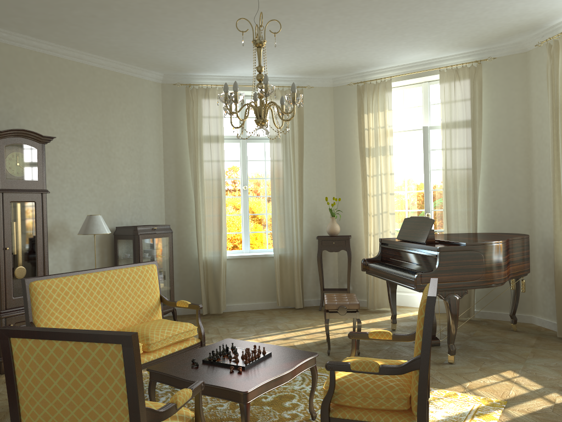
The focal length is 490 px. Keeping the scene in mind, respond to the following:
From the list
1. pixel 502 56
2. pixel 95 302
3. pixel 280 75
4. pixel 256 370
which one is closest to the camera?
pixel 256 370

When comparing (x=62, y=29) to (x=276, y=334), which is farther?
(x=276, y=334)

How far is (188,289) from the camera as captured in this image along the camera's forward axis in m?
7.39

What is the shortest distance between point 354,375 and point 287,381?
1.83ft

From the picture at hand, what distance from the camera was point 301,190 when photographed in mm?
7553

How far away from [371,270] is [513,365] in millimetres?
1830

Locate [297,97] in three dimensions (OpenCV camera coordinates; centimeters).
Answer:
(12, -84, 359)

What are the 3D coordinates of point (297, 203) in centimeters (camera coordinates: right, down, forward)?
(26, -12, 755)

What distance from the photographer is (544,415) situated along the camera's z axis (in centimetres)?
358

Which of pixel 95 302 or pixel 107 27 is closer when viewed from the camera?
pixel 95 302

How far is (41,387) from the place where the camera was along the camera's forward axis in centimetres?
210

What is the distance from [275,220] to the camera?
7.47 metres

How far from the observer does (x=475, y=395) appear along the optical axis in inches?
156

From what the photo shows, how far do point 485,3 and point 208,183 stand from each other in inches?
169

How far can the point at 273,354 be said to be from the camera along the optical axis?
359cm

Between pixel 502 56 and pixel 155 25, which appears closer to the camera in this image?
pixel 155 25

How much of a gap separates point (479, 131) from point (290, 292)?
3.56 meters

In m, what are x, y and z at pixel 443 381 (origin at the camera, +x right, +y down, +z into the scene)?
(1.45, 1.51, 4.32)

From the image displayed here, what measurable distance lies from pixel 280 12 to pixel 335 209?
3.25 m

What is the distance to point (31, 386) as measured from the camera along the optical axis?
6.95 feet

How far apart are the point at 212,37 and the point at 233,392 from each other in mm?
4240

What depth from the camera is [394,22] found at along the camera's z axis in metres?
5.41

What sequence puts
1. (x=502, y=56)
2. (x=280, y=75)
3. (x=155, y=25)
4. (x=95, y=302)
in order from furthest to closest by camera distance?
1. (x=280, y=75)
2. (x=502, y=56)
3. (x=155, y=25)
4. (x=95, y=302)
